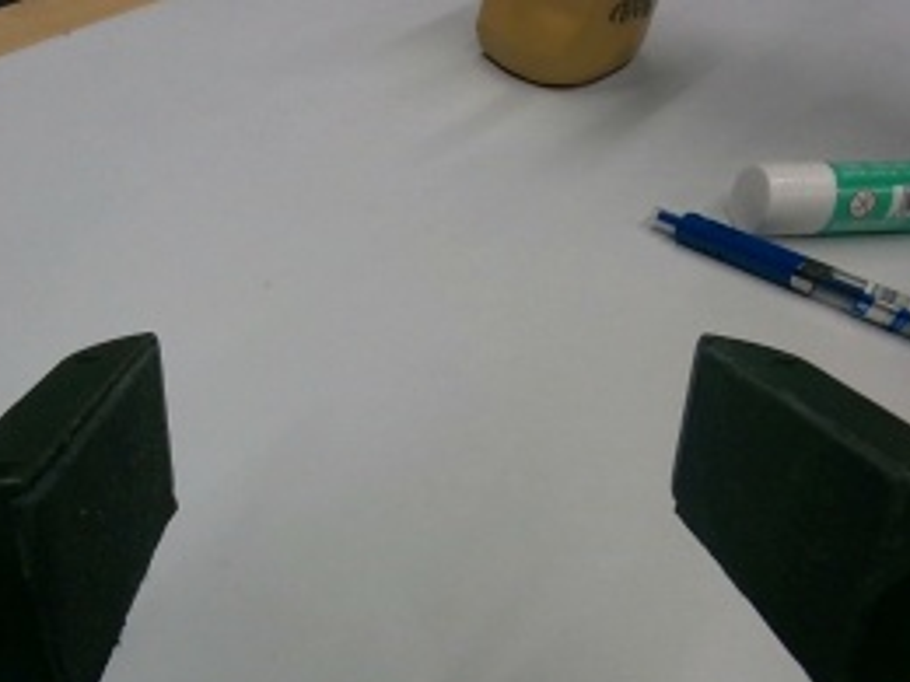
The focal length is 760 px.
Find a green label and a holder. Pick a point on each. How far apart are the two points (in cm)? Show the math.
Green label: pixel (876, 194), depth: about 26.8 cm
Holder: pixel (565, 40), depth: about 33.0 cm
Offset across the image: about 12.8 cm
Depth offset = 33.0 - 26.8 = 6.2 cm
Straight-line distance = sqrt(offset across the image^2 + depth offset^2) = sqrt(12.8^2 + 6.2^2) = 14.2 cm
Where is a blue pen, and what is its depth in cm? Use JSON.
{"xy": [880, 302], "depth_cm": 24.9}
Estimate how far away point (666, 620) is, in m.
0.183
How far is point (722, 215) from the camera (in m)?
0.291
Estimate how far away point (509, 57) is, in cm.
34.6
